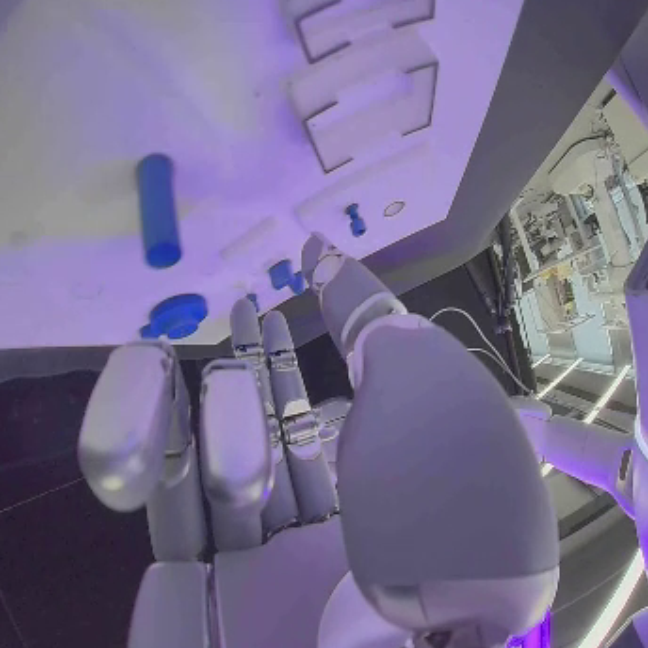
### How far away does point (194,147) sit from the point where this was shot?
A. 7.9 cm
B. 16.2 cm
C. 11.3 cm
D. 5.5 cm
C

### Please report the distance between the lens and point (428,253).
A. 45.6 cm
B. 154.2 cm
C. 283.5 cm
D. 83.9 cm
A

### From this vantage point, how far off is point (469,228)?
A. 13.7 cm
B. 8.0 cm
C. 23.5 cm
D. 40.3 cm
D

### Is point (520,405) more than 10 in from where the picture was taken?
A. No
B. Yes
B

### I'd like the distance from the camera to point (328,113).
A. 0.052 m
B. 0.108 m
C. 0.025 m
B

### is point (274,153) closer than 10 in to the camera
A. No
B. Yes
B

